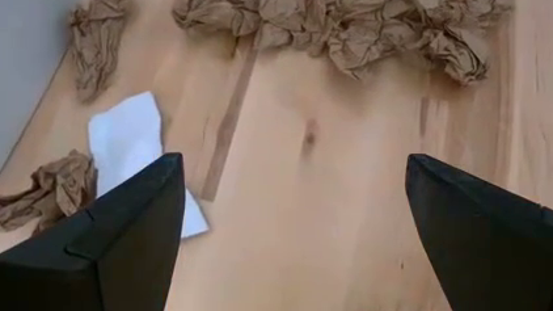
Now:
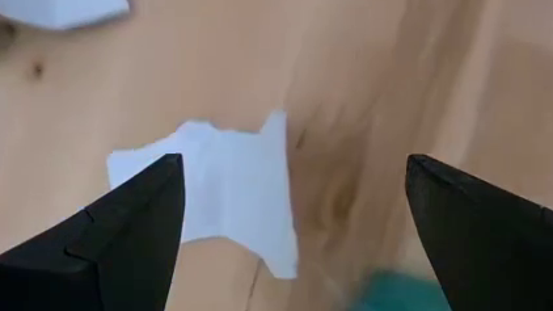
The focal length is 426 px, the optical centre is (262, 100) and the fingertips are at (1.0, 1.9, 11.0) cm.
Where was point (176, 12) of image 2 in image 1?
[246, 228]
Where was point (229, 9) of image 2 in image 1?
[290, 226]
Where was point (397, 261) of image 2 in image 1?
out of view
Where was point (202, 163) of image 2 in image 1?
out of view
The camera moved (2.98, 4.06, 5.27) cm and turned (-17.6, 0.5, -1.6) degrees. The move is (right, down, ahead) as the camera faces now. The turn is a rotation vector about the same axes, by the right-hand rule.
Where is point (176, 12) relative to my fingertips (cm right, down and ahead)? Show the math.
Same point in image 1: (246, 228)
Lens distortion: small
Corrected for the turn = (246, 228) rotated by (17.6, -0.5, 1.6) degrees = (241, 93)
Disparity in y = 93 - 12 = 81 px
Pixels from centre = 93 - 100 = -7 px
Depth = (focal length * move down - pixels from centre * move ahead) / disparity = (426 * 4.06 - (-7) * 5.27) / 81 = (1729.56 - (-36.89)) / 81 = 1766.45 / 81 = 21.8 cm
Right of the camera = (x - centre x) * depth / focal length = (176 - 262) * 21.8 / 426 = -4.4 cm
Down from the camera = (y - centre y) * depth / focal length = (12 - 100) * 21.8 / 426 = -4.5 cm
Offset = (right, down, depth) - fingertips = (-4.4, -4.5, 21.8) - (1.0, 1.9, 11.0) = (-5.4, -6.4, 10.8) cm
If I closed now, would that point be between the fingertips? no
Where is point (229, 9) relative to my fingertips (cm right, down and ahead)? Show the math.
Same point in image 1: (290, 226)
Lens distortion: small
Corrected for the turn = (290, 226) rotated by (17.6, -0.5, 1.6) degrees = (284, 92)
Disparity in y = 92 - 9 = 83 px
Pixels from centre = 92 - 100 = -8 px
Depth = (focal length * move down - pixels from centre * move ahead) / disparity = (426 * 4.06 - (-8) * 5.27) / 83 = (1729.56 - (-42.16)) / 83 = 1771.72 / 83 = 21.3 cm
Right of the camera = (x - centre x) * depth / focal length = (229 - 262) * 21.3 / 426 = -1.6 cm
Down from the camera = (y - centre y) * depth / focal length = (9 - 100) * 21.3 / 426 = -4.5 cm
Offset = (right, down, depth) - fingertips = (-1.6, -4.5, 21.3) - (1.0, 1.9, 11.0) = (-2.6, -6.4, 10.3) cm
If I closed now, would that point be between the fingertips? no
